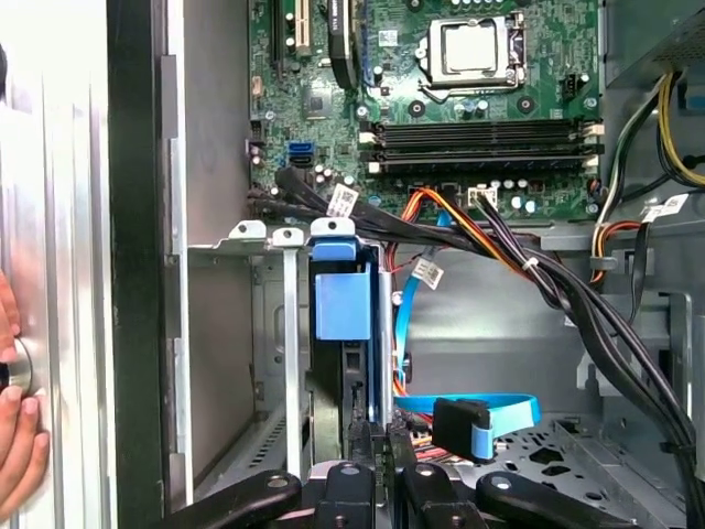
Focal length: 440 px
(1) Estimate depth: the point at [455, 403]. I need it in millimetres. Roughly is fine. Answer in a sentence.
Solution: The camera is 127 mm from the point at [455, 403].
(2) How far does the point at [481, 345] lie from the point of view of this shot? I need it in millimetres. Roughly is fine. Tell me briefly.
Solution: 324 mm, roughly.
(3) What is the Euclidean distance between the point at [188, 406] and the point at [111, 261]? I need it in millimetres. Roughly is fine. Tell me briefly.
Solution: Roughly 62 mm in a straight line.
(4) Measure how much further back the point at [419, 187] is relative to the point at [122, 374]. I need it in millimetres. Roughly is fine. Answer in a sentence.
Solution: That's about 120 mm.
